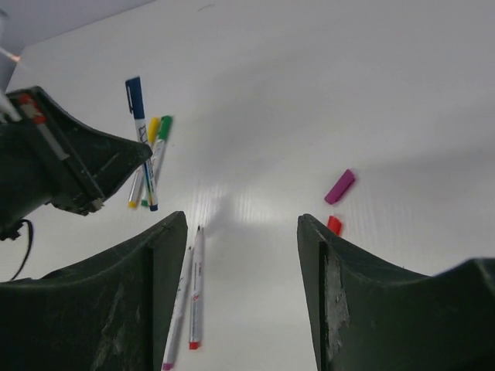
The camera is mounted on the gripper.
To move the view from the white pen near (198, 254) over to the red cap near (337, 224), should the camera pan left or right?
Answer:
Right.
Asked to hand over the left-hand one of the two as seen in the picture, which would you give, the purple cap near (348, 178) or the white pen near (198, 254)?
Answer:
The white pen.
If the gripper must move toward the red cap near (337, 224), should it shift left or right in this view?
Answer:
Right.
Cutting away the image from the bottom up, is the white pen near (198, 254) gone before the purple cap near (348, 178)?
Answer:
Yes.
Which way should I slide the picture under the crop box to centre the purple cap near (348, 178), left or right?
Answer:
Left.
